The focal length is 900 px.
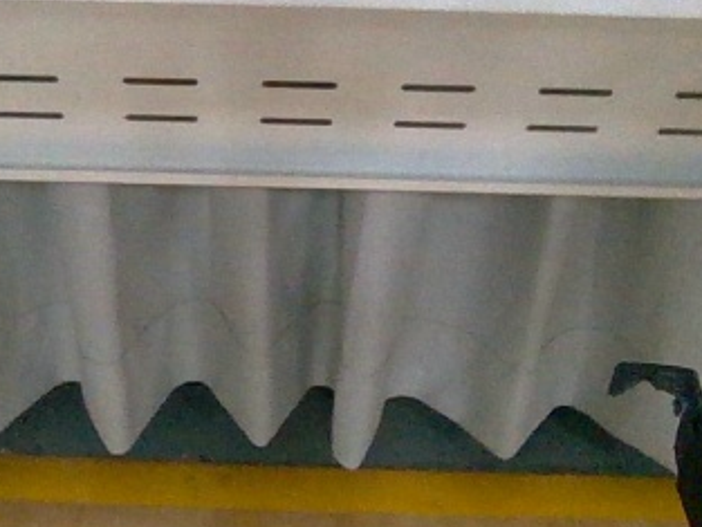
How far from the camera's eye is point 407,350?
0.836 meters

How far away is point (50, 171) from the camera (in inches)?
22.45

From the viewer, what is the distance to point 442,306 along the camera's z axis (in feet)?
2.658

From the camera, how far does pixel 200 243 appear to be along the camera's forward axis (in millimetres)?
750

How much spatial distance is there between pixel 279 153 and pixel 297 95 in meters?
0.049

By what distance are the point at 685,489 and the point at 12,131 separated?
52.8cm

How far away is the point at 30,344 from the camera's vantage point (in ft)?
2.614

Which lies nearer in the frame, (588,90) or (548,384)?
(588,90)

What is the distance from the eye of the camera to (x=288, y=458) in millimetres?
881

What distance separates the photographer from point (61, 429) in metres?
0.842

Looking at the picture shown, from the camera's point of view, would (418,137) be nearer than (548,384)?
Yes

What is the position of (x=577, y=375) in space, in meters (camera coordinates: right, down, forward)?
(0.202, 0.100, 0.857)

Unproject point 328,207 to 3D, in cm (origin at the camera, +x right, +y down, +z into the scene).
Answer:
(-2.0, -4.6, 74.2)

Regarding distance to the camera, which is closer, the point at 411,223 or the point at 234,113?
the point at 234,113

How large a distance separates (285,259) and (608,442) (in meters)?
0.365

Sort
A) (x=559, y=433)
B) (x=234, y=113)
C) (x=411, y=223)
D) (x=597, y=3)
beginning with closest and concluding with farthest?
1. (x=597, y=3)
2. (x=234, y=113)
3. (x=411, y=223)
4. (x=559, y=433)

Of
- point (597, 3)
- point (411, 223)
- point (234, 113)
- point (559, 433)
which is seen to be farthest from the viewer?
point (559, 433)

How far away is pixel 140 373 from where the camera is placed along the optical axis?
2.585 ft

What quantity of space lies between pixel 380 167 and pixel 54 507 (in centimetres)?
43.1

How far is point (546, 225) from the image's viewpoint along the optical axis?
73.2 cm

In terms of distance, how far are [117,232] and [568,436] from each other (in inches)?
18.12

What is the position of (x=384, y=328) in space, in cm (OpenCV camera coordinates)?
(2.6, 5.3, 76.2)

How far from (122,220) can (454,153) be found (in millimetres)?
270
